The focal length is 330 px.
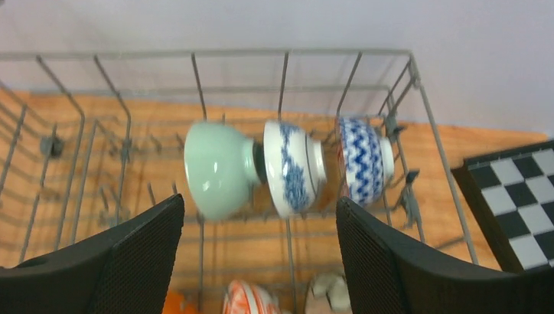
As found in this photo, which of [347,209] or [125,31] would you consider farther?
[125,31]

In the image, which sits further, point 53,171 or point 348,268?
point 53,171

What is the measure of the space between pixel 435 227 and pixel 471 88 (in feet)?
0.670

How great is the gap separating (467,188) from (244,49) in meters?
0.373

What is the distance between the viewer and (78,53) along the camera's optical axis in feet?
1.482

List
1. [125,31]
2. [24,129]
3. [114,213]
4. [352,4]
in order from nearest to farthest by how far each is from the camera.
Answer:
[352,4], [125,31], [114,213], [24,129]

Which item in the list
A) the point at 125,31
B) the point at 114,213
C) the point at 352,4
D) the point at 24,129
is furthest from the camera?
the point at 24,129

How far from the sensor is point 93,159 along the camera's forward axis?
485 millimetres

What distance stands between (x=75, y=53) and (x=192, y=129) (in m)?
0.239

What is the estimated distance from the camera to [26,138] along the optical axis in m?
0.497

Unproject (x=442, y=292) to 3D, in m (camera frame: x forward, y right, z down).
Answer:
(0.058, 0.029, 0.024)

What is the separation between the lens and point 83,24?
407 mm

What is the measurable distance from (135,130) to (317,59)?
0.300 metres

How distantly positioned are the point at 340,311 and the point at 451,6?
0.334m

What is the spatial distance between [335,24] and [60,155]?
43.1 centimetres

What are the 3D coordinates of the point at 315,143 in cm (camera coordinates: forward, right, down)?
(38.2, 4.4, -1.5)

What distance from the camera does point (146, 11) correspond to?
38.7 cm

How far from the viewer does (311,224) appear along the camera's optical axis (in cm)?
45.5

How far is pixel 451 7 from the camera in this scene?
1.180 ft

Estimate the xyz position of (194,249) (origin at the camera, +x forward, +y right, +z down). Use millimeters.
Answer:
(433, -109, 122)

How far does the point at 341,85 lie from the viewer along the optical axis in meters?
0.484

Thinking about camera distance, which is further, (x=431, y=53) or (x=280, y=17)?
(x=431, y=53)

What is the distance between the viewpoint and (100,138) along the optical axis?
0.503 m
